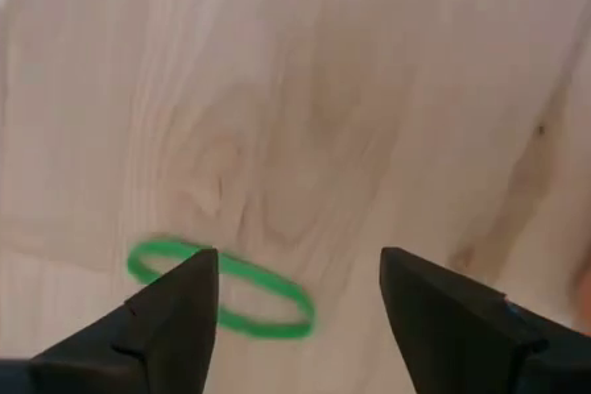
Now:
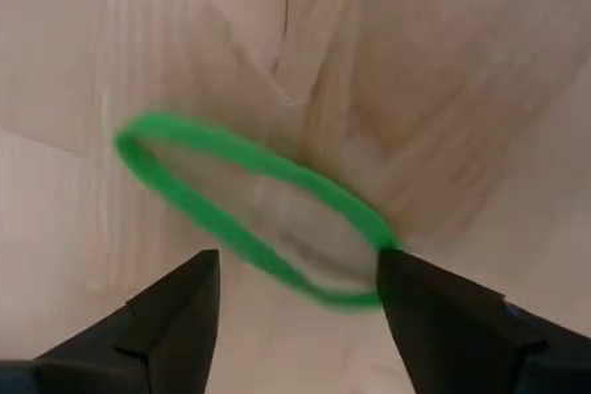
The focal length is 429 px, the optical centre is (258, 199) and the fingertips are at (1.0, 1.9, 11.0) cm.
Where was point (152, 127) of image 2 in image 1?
[150, 251]
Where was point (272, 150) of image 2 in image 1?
[223, 256]
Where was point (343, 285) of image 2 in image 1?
[279, 321]
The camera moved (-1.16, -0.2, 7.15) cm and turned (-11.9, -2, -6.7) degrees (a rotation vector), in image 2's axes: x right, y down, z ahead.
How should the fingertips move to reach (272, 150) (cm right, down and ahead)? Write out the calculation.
In image 1: (223, 256)
Lens distortion: small
Without the rotation = (223, 256) rotated by (11.9, 2, 6.7) degrees = (237, 163)
Shift in x = 237 - 272 = -35 px
Pixels from centre = 237 - 258 = -21 px
Depth = (focal length · move right - pixels from centre · move ahead) / shift = (429 · (-1.16) - (-21) · 7.15) / (-35) = (-497.64 - (-150.15)) / (-35) = -347.49 / (-35) = 9.9 cm
Right of the camera = (x - centre x) · depth / focal length = (272 - 258) · 9.9 / 429 = 0.3 cm
Down from the camera = (y - centre y) · depth / focal length = (150 - 199) · 9.9 / 429 = -1.1 cm
From the fingertips = (right, down, depth) - fingertips = (0.3, -1.1, 9.9) - (1.0, 1.9, 11.0) = (-0.7, -3.0, -1.1) cm
Between the fingers? no
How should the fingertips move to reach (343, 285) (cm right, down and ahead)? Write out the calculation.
In image 1: (279, 321)
Lens distortion: small
Without the rotation = (279, 321) rotated by (11.9, 2, 6.7) degrees = (284, 232)
Shift in x = 284 - 343 = -59 px
Pixels from centre = 284 - 258 = 26 px
Depth = (focal length · move right - pixels from centre · move ahead) / shift = (429 · (-1.16) - 26 · 7.15) / (-59) = (-497.64 - 185.9) / (-59) = -683.54 / (-59) = 11.6 cm
Right of the camera = (x - centre x) · depth / focal length = (343 - 258) · 11.6 / 429 = 2.3 cm
Down from the camera = (y - centre y) · depth / focal length = (285 - 199) · 11.6 / 429 = 2.3 cm
From the fingertips = (right, down, depth) - fingertips = (2.3, 2.3, 11.6) - (1.0, 1.9, 11.0) = (1.3, 0.4, 0.6) cm
Between the fingers? yes
